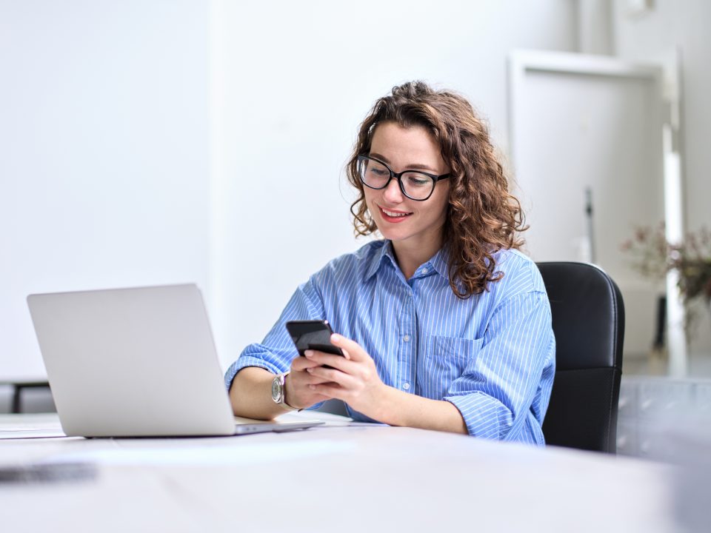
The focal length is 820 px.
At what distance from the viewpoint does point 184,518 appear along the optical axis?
570mm

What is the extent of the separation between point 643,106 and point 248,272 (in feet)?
7.44

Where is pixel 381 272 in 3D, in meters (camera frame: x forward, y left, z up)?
(1.64, -0.05, -0.01)

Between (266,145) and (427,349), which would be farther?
(266,145)

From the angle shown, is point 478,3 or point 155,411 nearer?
point 155,411

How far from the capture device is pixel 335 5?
12.6ft

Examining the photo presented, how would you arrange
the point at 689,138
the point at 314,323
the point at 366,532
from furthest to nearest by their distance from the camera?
the point at 689,138 > the point at 314,323 > the point at 366,532

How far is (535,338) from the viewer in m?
1.40

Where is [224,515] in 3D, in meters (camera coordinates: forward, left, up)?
(0.57, 0.09, -0.18)

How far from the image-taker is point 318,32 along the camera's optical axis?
12.5ft

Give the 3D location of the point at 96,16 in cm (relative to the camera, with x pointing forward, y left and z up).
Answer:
(324, 103, 100)

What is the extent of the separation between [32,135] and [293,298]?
1949mm

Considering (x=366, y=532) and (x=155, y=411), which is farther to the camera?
(x=155, y=411)

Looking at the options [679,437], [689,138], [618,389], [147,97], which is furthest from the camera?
[689,138]

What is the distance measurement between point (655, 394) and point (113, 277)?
2044 millimetres

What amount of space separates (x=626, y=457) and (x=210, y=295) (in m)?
2.67

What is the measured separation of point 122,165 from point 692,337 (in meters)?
2.54

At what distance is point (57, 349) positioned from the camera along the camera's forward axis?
1.16 meters

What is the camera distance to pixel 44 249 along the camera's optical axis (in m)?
3.16

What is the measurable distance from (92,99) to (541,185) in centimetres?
217

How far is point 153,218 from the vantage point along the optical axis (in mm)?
3255

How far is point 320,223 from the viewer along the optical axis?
3.71 m

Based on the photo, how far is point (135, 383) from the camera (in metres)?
1.10
